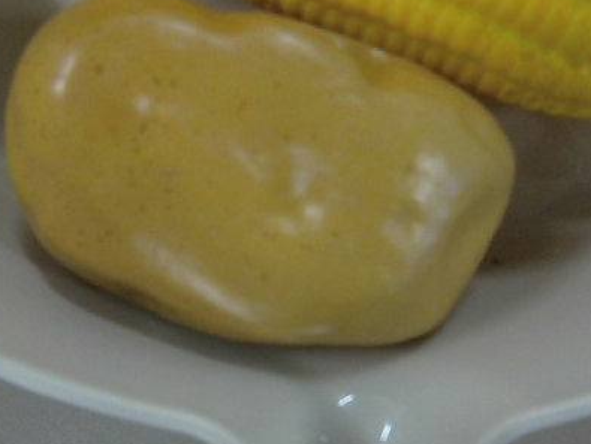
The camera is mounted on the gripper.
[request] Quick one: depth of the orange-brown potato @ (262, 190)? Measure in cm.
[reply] 10.9 cm
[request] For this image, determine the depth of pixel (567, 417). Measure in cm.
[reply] 10.1 cm
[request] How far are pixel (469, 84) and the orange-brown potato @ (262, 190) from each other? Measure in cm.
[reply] 4.4 cm
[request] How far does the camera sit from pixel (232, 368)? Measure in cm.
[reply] 11.4 cm
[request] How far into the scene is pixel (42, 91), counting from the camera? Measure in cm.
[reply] 11.5 cm
